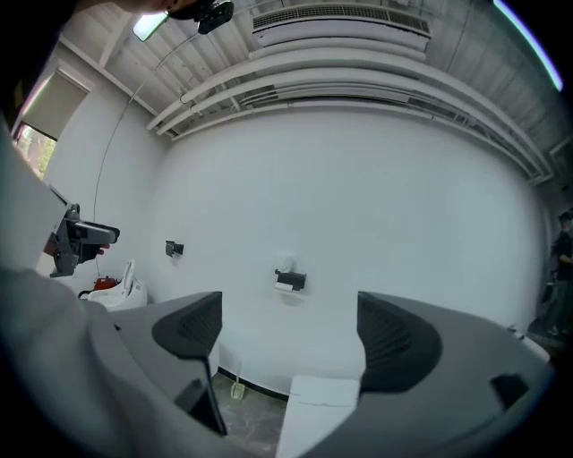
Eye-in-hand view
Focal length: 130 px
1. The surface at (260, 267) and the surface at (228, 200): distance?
about 572 mm
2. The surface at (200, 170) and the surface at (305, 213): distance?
about 1169 mm
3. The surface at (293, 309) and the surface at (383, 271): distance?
about 568 mm
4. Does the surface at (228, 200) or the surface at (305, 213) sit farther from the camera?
the surface at (228, 200)
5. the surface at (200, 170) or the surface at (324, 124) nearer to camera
the surface at (324, 124)
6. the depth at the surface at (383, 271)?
about 645 mm
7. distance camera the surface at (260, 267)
about 833 mm
